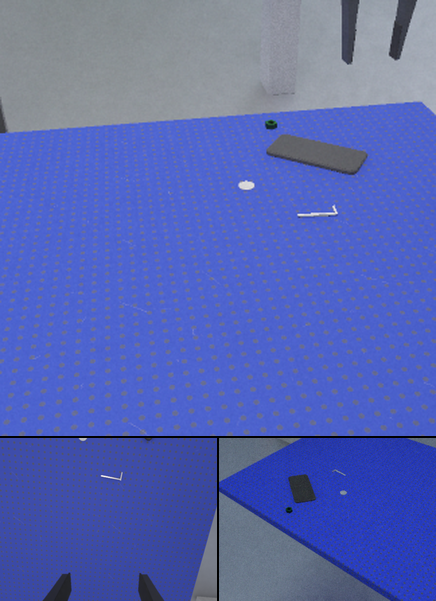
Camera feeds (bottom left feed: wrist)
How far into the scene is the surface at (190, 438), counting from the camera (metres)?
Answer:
0.299 m
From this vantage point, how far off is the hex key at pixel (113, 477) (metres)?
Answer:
0.315 m
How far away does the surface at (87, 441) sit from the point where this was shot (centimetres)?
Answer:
30.1 cm
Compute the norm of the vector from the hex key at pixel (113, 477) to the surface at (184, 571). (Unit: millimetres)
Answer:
375 mm
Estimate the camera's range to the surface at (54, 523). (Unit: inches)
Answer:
13.6 in
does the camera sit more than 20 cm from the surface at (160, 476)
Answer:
yep
